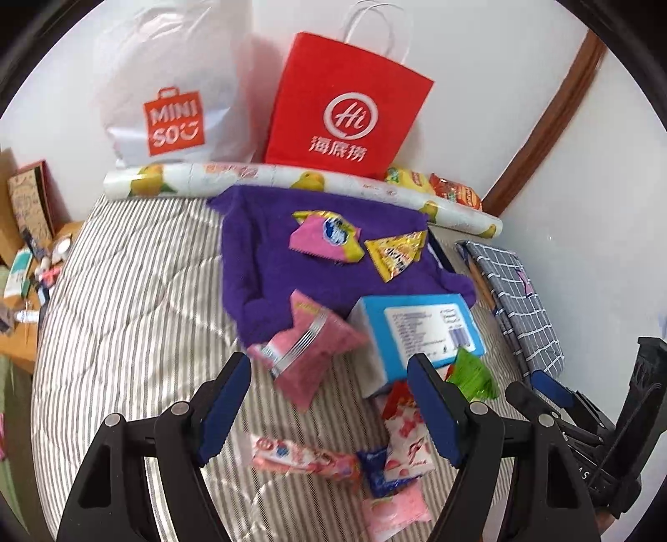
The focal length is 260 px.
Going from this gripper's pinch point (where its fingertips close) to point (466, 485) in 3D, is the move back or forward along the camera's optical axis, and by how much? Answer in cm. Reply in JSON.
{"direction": "back", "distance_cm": 8.8}

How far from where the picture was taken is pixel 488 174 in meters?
0.608

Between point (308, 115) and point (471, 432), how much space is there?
0.410 metres

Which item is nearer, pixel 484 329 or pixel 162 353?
pixel 162 353

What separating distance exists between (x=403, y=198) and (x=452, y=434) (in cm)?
43.5

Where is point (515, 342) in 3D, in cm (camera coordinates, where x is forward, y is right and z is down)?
(35.9, 32.8, 9.4)

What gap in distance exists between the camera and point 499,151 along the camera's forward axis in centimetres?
53.3

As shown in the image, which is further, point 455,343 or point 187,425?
point 455,343

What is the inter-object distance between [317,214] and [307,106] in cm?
18.2

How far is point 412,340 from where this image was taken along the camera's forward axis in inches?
9.22

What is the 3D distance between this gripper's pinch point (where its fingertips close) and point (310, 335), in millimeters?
79

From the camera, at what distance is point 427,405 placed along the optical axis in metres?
0.084

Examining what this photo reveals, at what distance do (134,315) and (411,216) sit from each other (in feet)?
1.479

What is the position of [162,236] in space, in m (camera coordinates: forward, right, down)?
(0.279, -0.218, -0.069)

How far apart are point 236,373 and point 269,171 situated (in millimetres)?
320

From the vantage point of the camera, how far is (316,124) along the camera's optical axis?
33.7 cm

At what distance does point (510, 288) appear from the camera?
442mm

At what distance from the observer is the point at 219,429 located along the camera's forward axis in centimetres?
7.1

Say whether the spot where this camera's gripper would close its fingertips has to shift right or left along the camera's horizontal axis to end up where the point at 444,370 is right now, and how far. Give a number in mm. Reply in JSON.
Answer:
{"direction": "right", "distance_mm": 112}

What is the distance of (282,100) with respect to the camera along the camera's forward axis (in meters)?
0.293

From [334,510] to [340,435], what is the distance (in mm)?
77

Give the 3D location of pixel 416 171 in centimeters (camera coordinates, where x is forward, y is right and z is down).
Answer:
(57.6, 22.2, -29.9)

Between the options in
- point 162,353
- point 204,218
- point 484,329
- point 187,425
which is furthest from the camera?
point 484,329

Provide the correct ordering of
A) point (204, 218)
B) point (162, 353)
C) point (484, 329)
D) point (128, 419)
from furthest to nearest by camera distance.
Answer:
point (484, 329) > point (204, 218) > point (162, 353) > point (128, 419)

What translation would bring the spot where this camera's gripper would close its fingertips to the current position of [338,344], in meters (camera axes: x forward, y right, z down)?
(0.089, 0.008, 0.013)

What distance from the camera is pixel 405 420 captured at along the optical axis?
20.1 centimetres

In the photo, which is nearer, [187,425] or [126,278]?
[187,425]
